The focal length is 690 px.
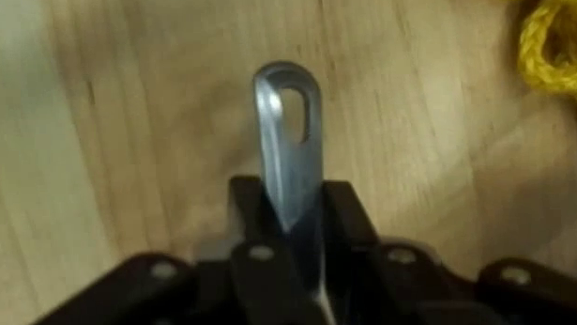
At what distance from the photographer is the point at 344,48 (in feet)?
0.70

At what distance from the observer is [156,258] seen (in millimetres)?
120

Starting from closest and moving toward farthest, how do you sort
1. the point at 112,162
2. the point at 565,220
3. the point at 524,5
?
the point at 112,162 → the point at 524,5 → the point at 565,220

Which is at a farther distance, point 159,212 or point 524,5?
point 524,5

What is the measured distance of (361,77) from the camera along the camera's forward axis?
0.22 meters

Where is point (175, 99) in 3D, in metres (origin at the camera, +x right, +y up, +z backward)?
(-0.030, 0.017, -0.183)

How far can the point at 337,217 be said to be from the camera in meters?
0.15

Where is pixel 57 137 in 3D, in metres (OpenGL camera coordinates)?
(-0.058, 0.006, -0.166)

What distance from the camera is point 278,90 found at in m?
0.15

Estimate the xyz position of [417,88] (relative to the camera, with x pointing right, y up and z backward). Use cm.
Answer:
(4.0, 2.4, -23.2)

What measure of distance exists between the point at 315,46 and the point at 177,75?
4.5 centimetres

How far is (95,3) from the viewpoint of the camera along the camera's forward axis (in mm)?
166

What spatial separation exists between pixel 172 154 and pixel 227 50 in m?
0.03

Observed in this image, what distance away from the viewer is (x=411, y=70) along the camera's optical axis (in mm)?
229

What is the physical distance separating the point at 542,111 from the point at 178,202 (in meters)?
0.15

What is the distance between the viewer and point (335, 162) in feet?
0.71

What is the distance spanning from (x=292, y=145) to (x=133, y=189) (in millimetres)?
49

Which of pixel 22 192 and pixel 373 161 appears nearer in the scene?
pixel 22 192

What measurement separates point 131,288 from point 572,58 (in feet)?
0.61

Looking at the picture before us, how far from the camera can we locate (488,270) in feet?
0.43

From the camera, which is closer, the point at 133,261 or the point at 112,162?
the point at 133,261

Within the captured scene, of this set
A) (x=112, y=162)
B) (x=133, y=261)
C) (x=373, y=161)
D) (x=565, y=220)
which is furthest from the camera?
(x=565, y=220)

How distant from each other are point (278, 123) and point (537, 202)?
0.15 m
